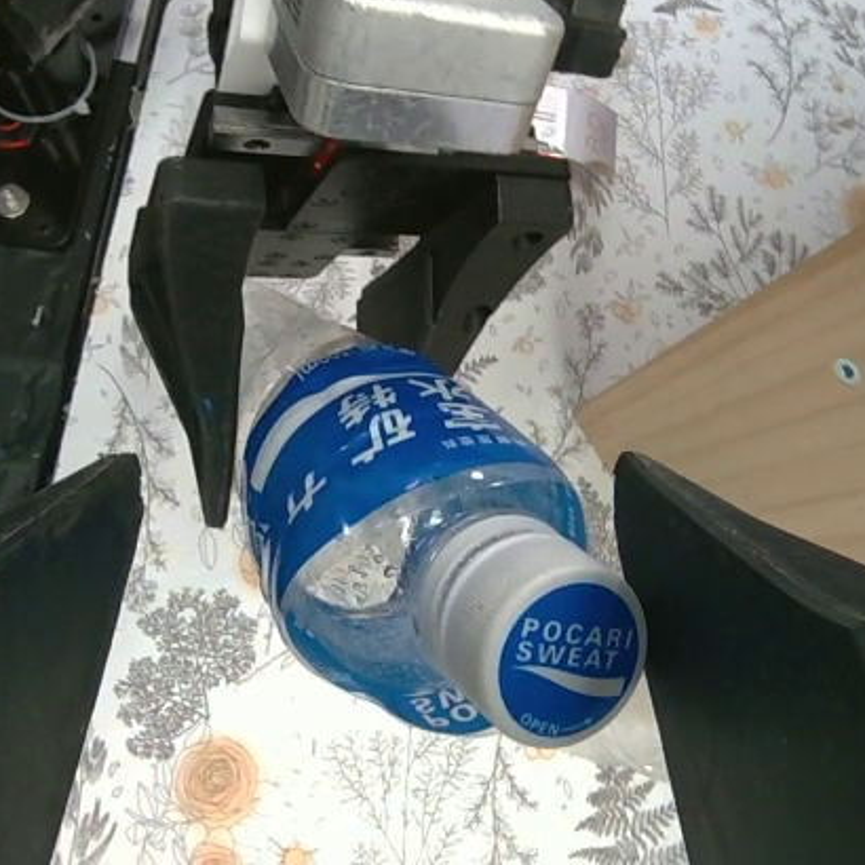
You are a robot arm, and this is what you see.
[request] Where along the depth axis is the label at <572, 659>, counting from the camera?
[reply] 0.113 metres
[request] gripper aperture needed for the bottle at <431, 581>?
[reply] 0.058 metres
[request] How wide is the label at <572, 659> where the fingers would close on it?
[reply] 0.022 metres
